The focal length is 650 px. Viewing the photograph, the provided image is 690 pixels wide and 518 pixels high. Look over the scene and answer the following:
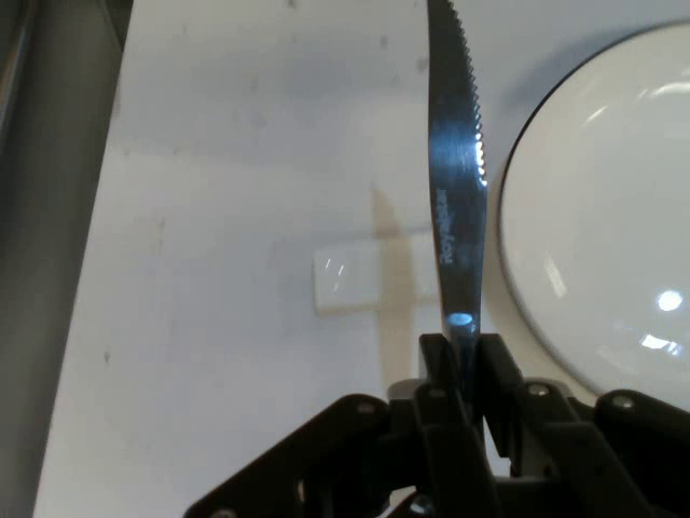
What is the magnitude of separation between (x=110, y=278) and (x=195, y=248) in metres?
0.053

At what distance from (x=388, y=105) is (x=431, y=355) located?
229 mm

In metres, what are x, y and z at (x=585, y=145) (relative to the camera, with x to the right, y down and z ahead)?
(0.117, -0.055, 0.320)

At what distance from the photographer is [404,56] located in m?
0.370

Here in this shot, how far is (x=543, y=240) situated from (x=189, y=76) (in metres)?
0.231

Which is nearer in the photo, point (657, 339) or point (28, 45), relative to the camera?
point (657, 339)

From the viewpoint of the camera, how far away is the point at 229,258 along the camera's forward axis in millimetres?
362

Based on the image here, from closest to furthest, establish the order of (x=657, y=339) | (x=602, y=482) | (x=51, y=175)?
(x=602, y=482)
(x=657, y=339)
(x=51, y=175)

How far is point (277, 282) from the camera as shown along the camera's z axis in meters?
0.352

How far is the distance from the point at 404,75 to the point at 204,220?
0.140 m

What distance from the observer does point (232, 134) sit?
381 millimetres

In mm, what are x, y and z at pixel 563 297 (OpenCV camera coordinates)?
(101, 18, 303)

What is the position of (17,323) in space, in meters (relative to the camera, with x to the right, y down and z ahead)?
(-0.210, 0.041, 0.422)

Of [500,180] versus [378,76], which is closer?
[500,180]

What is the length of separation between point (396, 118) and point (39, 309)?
255 mm

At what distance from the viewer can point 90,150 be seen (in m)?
0.419

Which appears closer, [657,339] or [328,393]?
[657,339]

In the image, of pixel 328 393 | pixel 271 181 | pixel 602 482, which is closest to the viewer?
pixel 602 482

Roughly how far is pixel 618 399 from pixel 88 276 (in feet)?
1.036

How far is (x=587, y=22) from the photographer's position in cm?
35.4

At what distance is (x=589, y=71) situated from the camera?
314 mm

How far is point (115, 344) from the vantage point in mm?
363

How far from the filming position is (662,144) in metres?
0.321
